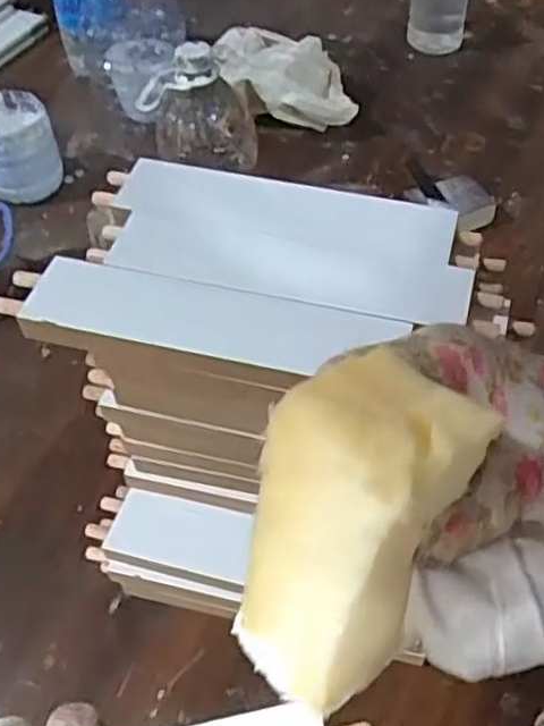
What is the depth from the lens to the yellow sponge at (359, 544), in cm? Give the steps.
Edges: (418, 371), (273, 688)
Real size across the line of sight ≈ 10.2 cm
Size in pixels = √((418 - 273)² + (688 - 371)²) = 349 px
Focal length ≈ 770 px
Distance from the camera = focal length · real size / size in pixels = 770 · 10.2 / 349 = 22.5 cm
